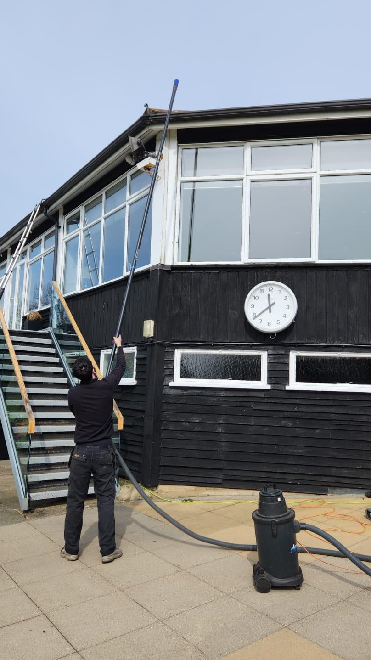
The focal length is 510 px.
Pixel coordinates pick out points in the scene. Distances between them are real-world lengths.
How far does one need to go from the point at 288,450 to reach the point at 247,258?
3.00 meters

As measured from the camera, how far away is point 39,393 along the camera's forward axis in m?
8.16

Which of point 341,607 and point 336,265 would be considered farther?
point 336,265

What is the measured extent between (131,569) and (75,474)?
3.34ft

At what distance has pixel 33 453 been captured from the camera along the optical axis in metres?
6.97

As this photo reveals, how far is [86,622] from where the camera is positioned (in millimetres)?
3631

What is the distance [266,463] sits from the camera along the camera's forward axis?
24.8ft

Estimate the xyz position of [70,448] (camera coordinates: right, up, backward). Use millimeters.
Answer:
(-1688, -1738, -7457)

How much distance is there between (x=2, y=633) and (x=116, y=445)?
4180 mm

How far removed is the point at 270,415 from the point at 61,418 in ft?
10.4

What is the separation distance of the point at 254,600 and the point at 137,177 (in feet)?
24.4

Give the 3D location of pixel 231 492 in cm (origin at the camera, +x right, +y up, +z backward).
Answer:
(68, -242, -757)

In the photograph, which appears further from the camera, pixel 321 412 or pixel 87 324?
pixel 87 324

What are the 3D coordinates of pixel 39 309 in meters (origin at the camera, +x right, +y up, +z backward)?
(-3.78, 0.53, -13.18)

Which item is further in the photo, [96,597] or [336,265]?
[336,265]

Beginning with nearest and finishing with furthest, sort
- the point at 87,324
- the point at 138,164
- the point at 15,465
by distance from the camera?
the point at 15,465 → the point at 138,164 → the point at 87,324

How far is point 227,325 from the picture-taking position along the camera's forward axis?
26.0ft

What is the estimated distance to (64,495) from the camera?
6.81 meters

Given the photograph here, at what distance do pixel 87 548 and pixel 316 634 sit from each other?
264 centimetres

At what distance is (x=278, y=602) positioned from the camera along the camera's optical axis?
12.8ft

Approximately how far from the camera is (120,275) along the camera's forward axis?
9540 mm

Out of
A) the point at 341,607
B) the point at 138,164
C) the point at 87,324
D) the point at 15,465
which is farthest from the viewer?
the point at 87,324

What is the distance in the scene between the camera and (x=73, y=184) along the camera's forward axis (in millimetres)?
10847
